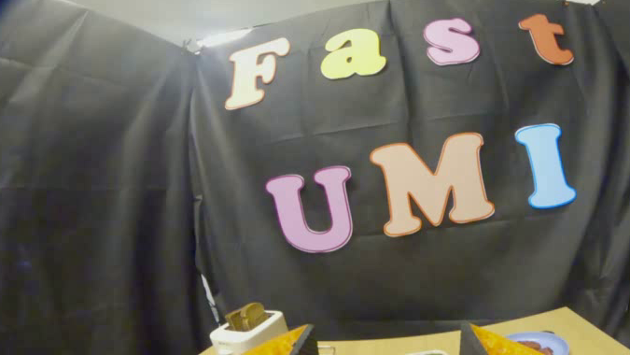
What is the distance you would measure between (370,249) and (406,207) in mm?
191

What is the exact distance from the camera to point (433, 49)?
90.9 cm

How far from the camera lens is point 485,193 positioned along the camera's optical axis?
0.797 m

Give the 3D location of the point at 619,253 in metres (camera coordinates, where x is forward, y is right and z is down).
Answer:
(0.540, 0.884, 0.240)

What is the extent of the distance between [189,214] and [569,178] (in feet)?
4.483

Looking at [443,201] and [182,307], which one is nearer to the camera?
[443,201]

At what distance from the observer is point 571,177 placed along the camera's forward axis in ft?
2.245

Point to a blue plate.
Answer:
(539, 345)

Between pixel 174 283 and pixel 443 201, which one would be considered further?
pixel 174 283

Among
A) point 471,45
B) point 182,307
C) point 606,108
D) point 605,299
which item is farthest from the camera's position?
point 182,307

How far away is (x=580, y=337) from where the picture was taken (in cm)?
40.4

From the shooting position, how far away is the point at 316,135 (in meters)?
1.017

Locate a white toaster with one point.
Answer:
[247, 340]

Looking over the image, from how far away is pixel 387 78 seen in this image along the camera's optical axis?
95.4 centimetres

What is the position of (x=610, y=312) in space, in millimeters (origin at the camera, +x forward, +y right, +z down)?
(512, 882, 469)

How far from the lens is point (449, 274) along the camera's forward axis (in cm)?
81.3

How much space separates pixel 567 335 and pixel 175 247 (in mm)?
1301

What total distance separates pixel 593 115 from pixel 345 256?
988 mm

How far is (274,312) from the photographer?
73.5cm
